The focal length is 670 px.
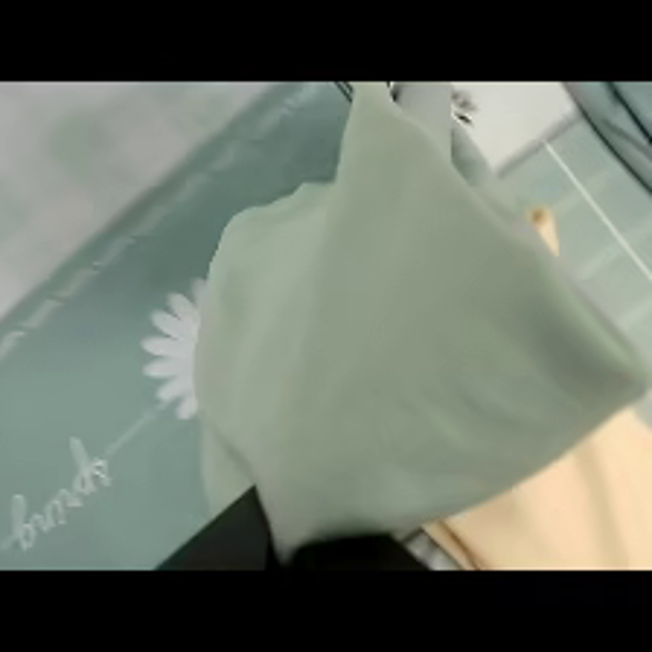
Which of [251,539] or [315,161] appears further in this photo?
[315,161]

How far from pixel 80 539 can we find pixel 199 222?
0.884ft

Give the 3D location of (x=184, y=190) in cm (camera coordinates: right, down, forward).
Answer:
(-7.5, -13.0, 50.6)

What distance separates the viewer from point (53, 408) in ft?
1.724

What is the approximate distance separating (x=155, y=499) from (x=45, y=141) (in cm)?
28.9

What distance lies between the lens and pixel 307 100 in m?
0.491

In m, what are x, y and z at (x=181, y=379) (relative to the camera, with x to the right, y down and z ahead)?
(-0.079, 0.014, 0.518)

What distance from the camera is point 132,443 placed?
20.68 inches

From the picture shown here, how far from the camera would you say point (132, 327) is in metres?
0.517

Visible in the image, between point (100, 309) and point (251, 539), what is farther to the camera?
point (100, 309)

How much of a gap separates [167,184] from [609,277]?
0.337 m

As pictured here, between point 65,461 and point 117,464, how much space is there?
1.65 inches

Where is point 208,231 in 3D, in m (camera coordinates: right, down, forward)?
(-0.057, -0.100, 0.508)

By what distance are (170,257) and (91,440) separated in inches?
6.19

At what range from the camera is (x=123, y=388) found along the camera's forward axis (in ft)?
1.712

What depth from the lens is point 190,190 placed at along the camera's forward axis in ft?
1.660

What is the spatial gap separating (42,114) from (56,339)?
0.556 feet

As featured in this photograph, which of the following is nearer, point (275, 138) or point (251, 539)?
point (251, 539)

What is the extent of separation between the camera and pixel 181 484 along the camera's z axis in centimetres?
52.6

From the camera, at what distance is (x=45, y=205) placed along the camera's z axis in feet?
1.684

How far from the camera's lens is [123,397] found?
0.523 metres
